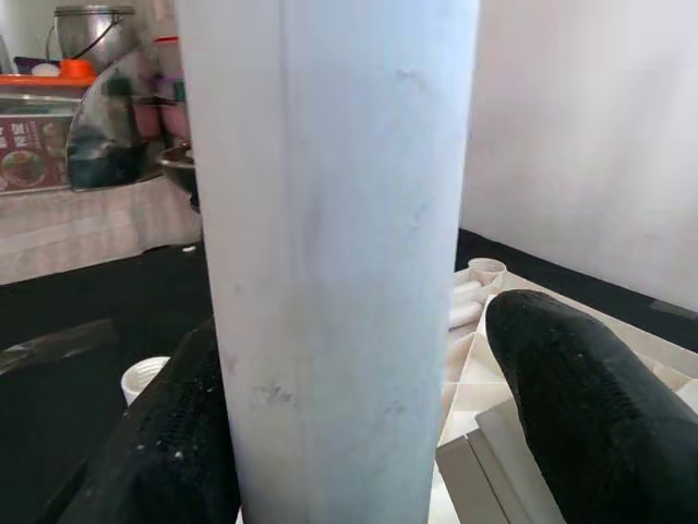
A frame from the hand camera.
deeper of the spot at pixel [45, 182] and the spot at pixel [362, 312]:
spot at pixel [45, 182]
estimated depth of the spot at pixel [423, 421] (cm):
6.7
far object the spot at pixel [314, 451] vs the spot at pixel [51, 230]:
spot at pixel [51, 230]
